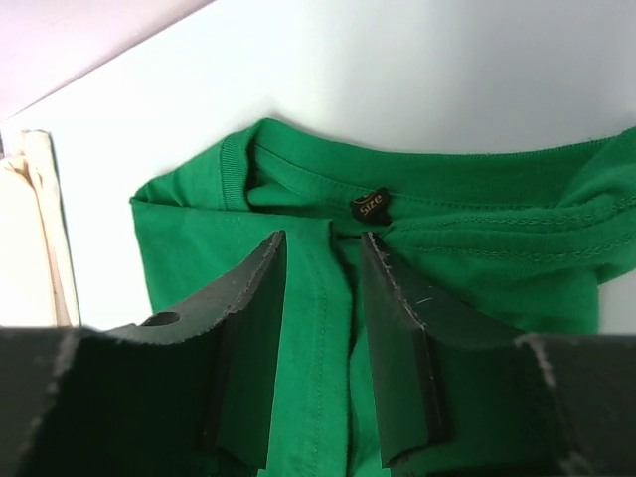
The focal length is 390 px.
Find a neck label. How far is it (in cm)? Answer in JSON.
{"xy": [372, 206], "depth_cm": 14.2}
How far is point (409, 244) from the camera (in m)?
0.131
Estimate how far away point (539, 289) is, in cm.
11.0
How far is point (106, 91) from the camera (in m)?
0.305
